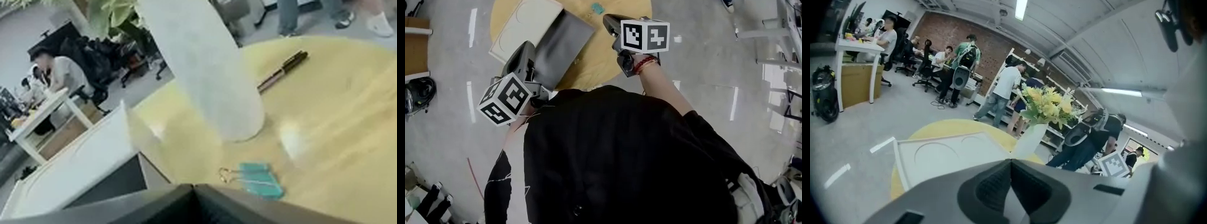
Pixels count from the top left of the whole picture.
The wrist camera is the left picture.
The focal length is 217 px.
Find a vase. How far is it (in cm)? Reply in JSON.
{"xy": [199, 61], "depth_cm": 19.8}
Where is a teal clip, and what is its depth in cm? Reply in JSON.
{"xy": [260, 178], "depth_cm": 18.7}
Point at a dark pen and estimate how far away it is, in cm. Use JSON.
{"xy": [283, 70], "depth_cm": 30.5}
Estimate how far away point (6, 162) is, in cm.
331.9
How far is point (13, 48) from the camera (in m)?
4.003
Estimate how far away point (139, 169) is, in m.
0.222
